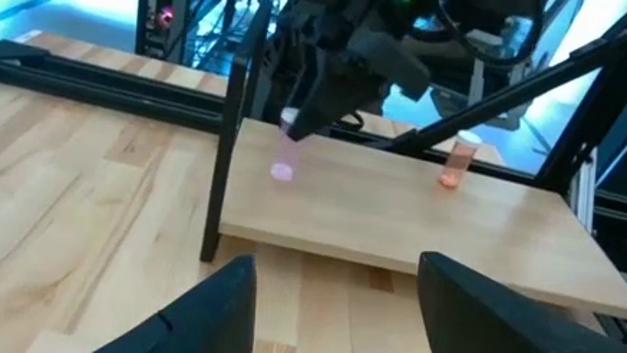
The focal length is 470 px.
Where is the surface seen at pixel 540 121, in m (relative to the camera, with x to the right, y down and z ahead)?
(1.540, -0.374, 3.235)

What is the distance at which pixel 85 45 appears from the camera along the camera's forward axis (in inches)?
26.73

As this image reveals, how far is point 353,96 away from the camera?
1.174 feet

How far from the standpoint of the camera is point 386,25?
1.149 ft

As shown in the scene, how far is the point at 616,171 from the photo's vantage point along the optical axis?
102.49 inches

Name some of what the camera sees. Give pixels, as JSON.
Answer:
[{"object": "pink bottle", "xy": [289, 144]}]

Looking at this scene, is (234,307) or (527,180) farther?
(527,180)

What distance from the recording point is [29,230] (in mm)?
368

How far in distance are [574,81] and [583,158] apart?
99 millimetres

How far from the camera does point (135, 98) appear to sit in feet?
1.880

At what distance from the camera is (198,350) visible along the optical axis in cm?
6.2

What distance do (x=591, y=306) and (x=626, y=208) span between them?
0.318 m

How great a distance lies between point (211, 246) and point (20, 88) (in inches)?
13.88

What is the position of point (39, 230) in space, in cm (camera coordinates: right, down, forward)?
(-22.6, 4.4, 37.1)

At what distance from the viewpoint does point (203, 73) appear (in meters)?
0.711

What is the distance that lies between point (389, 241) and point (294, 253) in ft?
0.289

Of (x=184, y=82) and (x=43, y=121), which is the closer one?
(x=43, y=121)

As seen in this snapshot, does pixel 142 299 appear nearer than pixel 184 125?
Yes
